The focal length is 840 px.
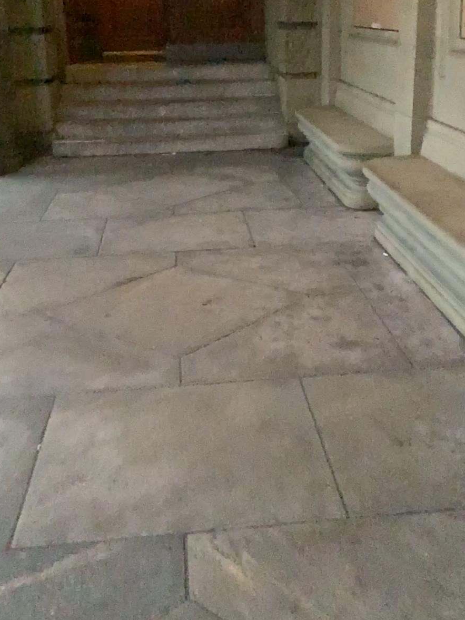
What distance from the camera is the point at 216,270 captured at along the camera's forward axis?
4.79 meters

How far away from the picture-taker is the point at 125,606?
86.9 inches

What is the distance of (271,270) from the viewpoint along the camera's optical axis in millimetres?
4756

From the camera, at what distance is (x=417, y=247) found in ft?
14.4

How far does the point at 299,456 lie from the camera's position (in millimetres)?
2870

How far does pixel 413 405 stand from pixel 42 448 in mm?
1372

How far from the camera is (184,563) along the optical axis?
2364 mm

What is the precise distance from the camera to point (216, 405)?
10.7ft

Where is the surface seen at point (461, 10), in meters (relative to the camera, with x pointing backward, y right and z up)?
(-4.72, 1.32, 1.73)

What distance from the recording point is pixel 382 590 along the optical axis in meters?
2.22

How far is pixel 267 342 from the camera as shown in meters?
3.82

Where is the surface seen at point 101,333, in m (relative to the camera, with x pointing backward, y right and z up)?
(-3.98, -0.61, -0.11)

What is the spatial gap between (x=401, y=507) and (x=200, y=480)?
648 mm

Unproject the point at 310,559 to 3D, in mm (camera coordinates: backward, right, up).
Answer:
(-2357, 218, -687)
